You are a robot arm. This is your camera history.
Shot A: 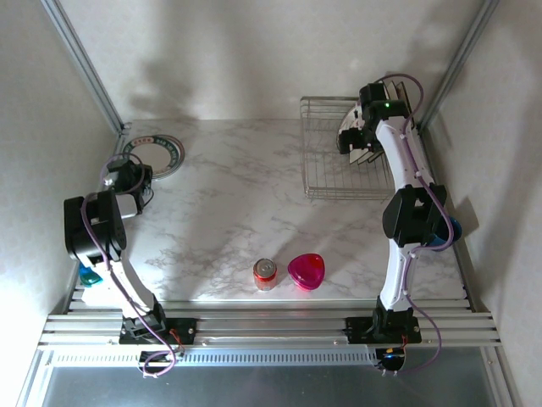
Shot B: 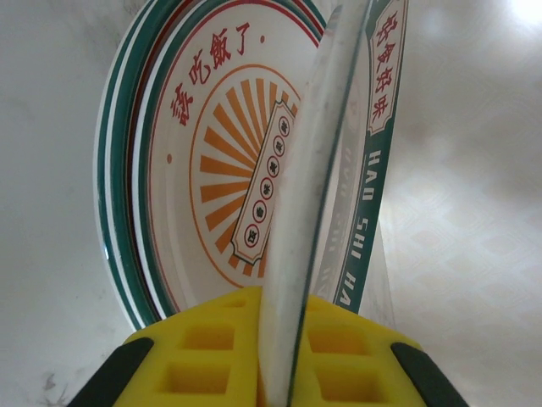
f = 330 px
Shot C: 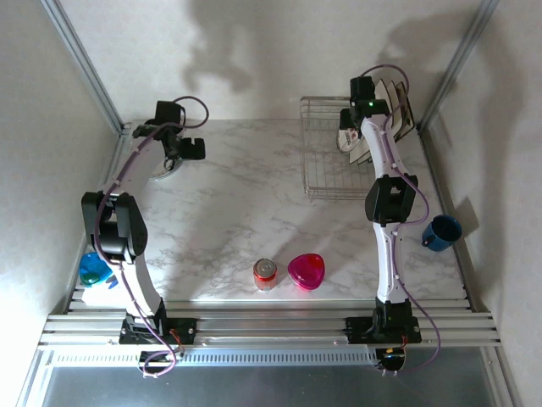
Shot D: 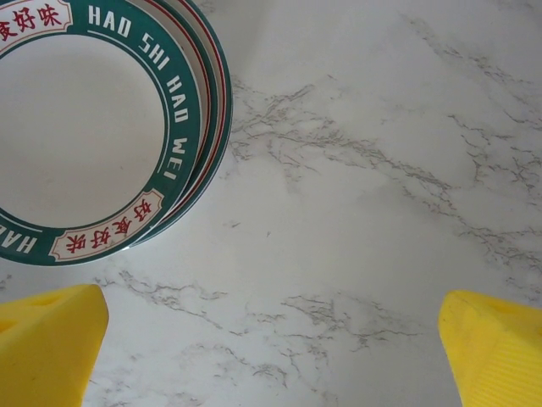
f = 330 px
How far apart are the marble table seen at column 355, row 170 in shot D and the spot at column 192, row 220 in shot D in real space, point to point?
12.6 cm
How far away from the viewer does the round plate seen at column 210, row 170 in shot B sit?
13.6 cm
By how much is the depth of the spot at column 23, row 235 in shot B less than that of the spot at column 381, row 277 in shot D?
14.3 cm
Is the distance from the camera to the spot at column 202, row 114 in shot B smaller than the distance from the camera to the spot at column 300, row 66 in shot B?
yep
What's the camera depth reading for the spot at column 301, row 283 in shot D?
24.1 cm
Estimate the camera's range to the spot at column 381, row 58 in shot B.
14.7 cm
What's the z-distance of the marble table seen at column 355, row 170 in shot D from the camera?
24.4 cm
